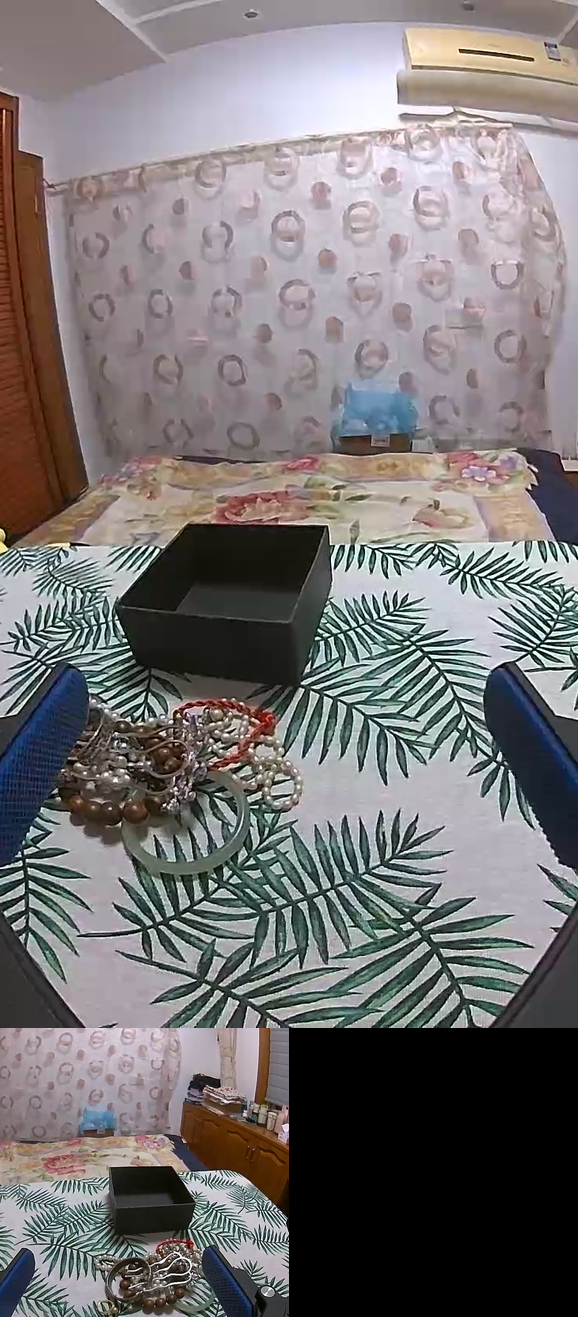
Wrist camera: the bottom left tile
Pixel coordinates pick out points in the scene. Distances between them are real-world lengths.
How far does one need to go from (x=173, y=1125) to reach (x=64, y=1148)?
4.812ft

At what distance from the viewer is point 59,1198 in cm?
38.8

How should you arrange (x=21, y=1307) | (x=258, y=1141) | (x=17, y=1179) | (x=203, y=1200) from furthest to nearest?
(x=258, y=1141)
(x=17, y=1179)
(x=203, y=1200)
(x=21, y=1307)

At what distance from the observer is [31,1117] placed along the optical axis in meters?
1.89

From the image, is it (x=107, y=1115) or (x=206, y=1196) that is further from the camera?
(x=107, y=1115)

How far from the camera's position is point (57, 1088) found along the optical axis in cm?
186.0

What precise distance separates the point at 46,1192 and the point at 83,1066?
73.98 inches

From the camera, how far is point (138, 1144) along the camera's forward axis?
1.53 meters

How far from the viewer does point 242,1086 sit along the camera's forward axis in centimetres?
191.6

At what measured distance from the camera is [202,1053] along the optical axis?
210.3cm

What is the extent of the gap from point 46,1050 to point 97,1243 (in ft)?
6.84

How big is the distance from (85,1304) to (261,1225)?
358 mm

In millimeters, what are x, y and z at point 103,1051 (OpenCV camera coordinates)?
(-375, -1249, 1847)

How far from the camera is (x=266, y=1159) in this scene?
4.302ft

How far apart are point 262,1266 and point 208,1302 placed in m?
0.12

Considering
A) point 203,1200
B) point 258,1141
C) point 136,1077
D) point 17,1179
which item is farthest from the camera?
point 136,1077

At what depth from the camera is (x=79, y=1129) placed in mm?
2073

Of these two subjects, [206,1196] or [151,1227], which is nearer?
[151,1227]

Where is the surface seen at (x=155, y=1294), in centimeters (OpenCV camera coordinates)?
(1.7, 14.8, 22.1)

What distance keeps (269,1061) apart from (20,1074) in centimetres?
246.1

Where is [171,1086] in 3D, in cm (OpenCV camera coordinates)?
(32.0, -97.2, 219.4)

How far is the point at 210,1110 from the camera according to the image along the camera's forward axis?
1920 mm

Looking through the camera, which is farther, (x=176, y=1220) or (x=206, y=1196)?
(x=206, y=1196)
